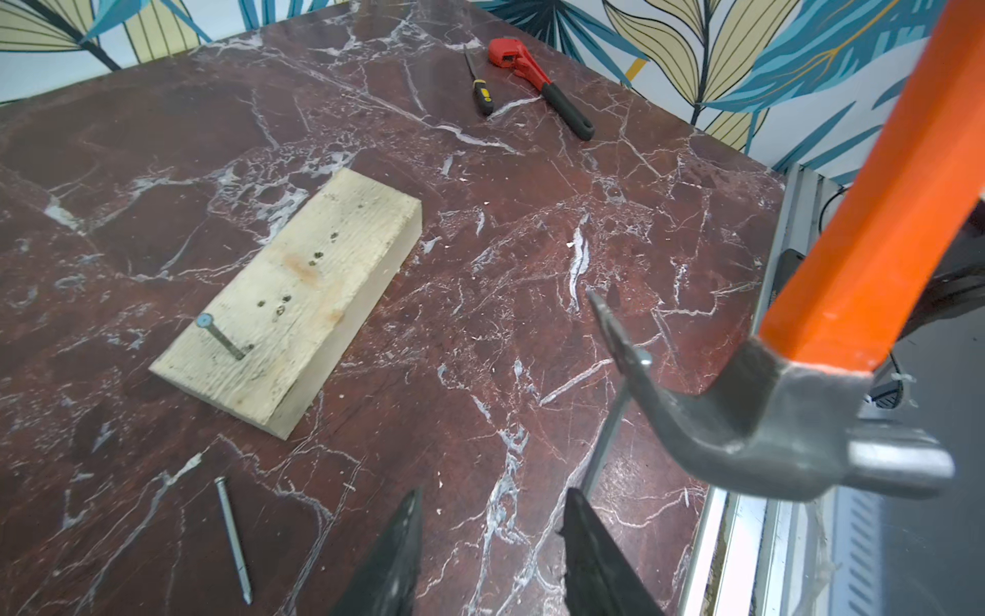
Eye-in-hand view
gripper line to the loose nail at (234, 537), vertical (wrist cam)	12 centimeters down
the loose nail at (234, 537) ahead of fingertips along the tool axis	6 centimeters
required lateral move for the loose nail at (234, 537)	Left
